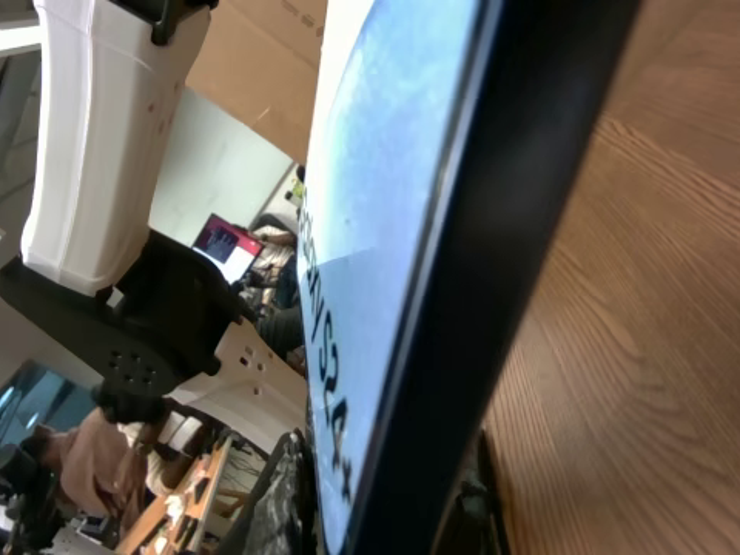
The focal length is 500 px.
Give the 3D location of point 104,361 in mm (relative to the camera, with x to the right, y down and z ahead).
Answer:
(-182, 58, 331)

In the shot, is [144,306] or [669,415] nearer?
[144,306]

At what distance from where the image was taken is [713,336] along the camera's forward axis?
0.445 meters

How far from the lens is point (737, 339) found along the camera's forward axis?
426 millimetres

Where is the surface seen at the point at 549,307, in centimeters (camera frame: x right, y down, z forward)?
(22.8, 3.8, 65.3)

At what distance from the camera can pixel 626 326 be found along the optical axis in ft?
1.740

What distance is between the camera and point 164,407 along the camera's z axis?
1.809 meters

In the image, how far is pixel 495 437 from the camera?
59.9 centimetres

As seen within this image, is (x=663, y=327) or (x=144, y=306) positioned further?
(x=663, y=327)

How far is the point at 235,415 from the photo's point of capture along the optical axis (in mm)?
383

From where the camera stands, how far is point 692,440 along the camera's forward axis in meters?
0.408

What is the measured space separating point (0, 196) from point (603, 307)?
15.571 feet

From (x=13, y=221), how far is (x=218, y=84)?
14.089 ft

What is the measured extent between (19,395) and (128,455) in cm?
349.1

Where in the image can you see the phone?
[383, 230]

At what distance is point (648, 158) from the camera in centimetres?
65.8

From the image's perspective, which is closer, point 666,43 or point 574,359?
point 574,359

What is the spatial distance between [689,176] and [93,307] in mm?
613
